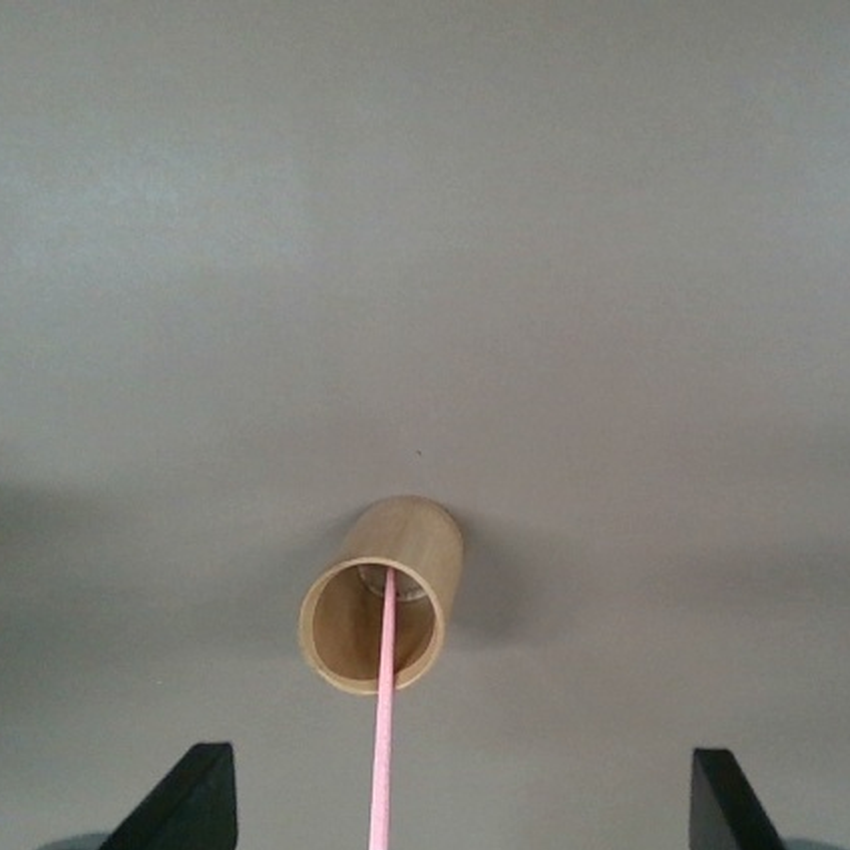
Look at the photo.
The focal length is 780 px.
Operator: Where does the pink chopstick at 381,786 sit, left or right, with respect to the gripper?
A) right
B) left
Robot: B) left
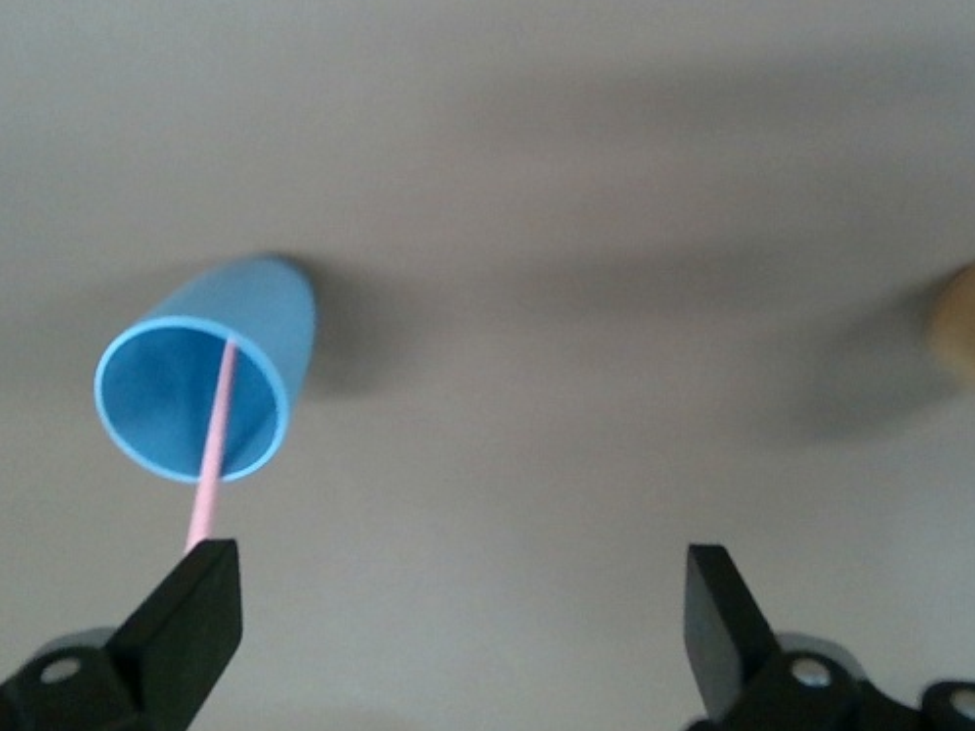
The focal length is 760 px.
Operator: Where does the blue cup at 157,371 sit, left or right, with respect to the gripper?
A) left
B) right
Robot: A) left
